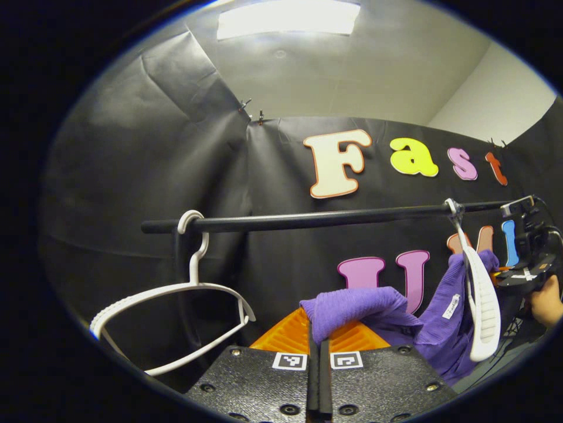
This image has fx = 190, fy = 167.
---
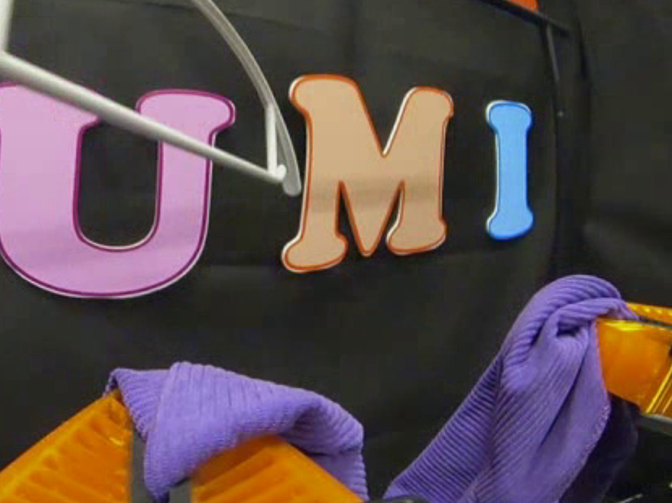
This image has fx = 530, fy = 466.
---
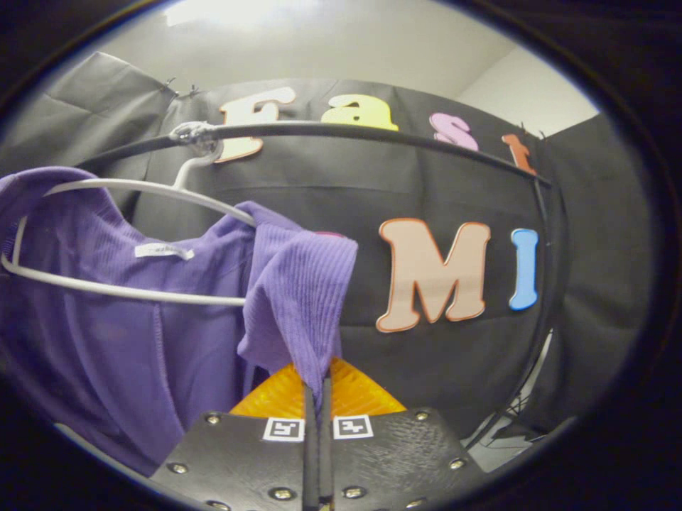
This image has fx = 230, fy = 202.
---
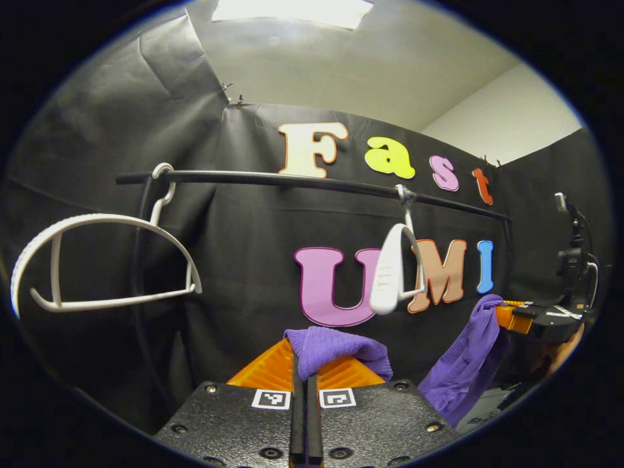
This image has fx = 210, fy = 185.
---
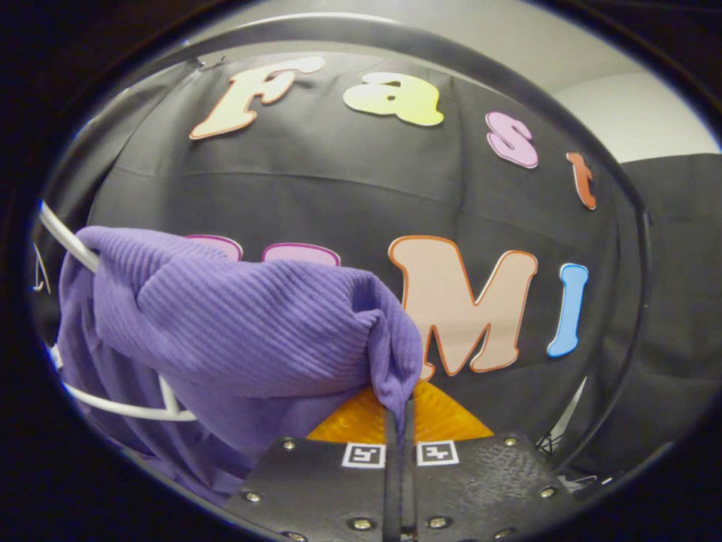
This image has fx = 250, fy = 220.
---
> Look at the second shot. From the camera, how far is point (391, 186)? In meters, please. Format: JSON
{"result_m": 0.769}
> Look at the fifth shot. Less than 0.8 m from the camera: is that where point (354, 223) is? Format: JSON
{"result": true}
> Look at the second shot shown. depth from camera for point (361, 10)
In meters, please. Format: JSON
{"result_m": 0.733}
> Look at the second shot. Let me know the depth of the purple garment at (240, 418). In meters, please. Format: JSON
{"result_m": 0.119}
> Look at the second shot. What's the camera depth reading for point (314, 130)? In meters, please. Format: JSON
{"result_m": 0.669}
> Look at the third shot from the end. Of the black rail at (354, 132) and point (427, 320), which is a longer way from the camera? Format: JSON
{"result": "point (427, 320)"}
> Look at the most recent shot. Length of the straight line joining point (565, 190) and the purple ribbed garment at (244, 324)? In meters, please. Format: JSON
{"result_m": 0.863}
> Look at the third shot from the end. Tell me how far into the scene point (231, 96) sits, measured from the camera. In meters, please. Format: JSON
{"result_m": 0.595}
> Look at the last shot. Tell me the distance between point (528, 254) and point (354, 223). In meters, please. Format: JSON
{"result_m": 0.372}
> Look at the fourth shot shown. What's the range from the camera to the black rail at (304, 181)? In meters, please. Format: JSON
{"result_m": 0.264}
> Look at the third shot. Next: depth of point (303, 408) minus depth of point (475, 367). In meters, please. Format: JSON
{"result_m": -0.466}
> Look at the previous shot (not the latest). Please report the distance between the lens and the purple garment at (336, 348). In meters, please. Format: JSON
{"result_m": 0.103}
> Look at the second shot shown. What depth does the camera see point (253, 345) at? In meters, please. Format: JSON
{"result_m": 0.701}
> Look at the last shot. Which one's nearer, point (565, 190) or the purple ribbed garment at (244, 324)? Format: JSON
{"result": "purple ribbed garment at (244, 324)"}
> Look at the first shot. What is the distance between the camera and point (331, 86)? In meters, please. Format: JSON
{"result_m": 1.490}
